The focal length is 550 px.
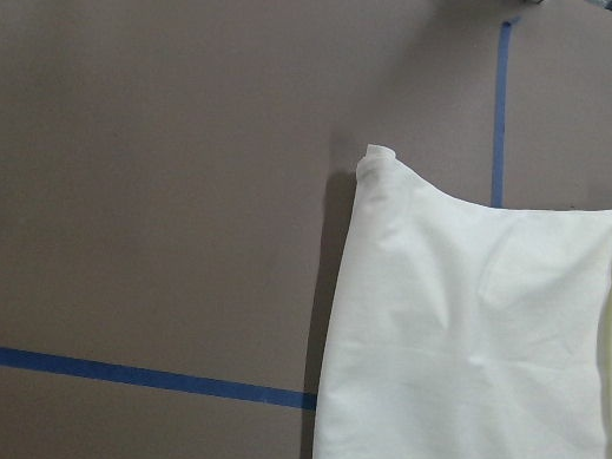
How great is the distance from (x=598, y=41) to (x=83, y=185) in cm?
47.6

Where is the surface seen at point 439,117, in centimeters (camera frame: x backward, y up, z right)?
(-44.6, 9.1, 10.8)

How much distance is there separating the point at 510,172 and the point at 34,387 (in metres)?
0.379

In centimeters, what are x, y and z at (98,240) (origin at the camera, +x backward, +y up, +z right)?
(-34.5, -0.7, -13.1)

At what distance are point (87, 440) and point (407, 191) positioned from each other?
0.266 m

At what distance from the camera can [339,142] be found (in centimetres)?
41.4

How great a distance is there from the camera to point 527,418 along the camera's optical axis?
1.293ft

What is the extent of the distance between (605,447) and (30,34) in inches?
19.83

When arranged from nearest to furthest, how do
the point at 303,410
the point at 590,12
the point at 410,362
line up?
the point at 303,410 → the point at 410,362 → the point at 590,12

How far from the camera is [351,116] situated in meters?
0.423

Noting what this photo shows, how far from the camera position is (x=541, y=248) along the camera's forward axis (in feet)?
1.448

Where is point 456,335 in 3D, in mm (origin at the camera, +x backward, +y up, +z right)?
(-397, -77, 109)

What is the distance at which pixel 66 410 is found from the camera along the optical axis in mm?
315

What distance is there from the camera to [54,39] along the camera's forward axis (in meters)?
0.370

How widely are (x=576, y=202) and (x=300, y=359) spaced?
27.7 centimetres

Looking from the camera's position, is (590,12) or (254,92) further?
(590,12)

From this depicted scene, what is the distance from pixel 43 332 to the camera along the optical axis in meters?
0.323

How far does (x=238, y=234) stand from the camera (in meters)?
0.373

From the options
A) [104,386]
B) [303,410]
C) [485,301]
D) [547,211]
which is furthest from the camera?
[547,211]

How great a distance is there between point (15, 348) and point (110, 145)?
13.9cm

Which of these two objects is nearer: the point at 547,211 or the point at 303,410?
the point at 303,410

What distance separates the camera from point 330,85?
424 millimetres

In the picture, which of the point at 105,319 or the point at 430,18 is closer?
the point at 105,319
